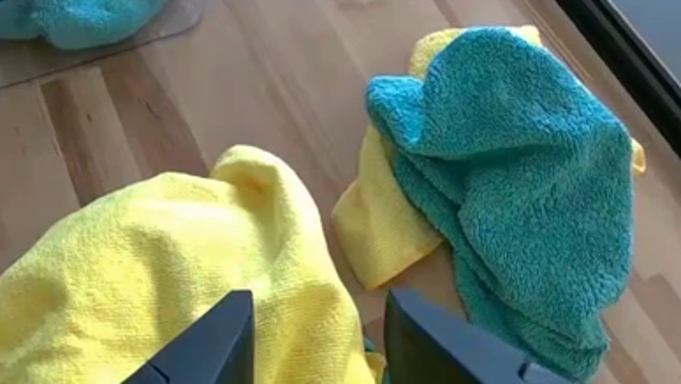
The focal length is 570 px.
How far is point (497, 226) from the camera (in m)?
0.336
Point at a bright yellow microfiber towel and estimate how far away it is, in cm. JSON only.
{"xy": [185, 238], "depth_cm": 30.0}
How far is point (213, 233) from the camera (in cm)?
30.7
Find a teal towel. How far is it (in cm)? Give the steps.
Pixel: (511, 162)
Edges: (453, 244), (629, 148)
Span in pixels = √((629 - 453)² + (244 - 148)²) = 200 px
True span ≈ 11.5 cm
Depth = focal length × true span / span in pixels = 570 × 11.5 / 200 = 32.8 cm
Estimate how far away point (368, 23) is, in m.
0.448
